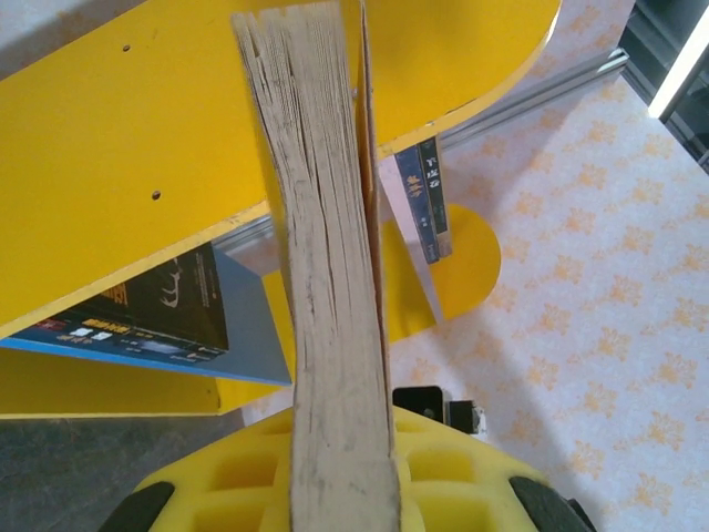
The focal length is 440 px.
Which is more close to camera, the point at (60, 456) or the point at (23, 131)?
the point at (23, 131)

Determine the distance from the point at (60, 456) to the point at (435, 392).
roughly 37.8 cm

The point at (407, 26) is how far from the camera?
roughly 24.4 cm

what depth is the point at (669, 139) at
roughly 78.1 cm

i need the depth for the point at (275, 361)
roughly 68.2 cm

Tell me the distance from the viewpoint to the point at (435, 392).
roughly 32.2 cm

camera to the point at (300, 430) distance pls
roughly 5.8 cm

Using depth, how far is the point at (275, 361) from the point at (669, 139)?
roughly 79.9 cm

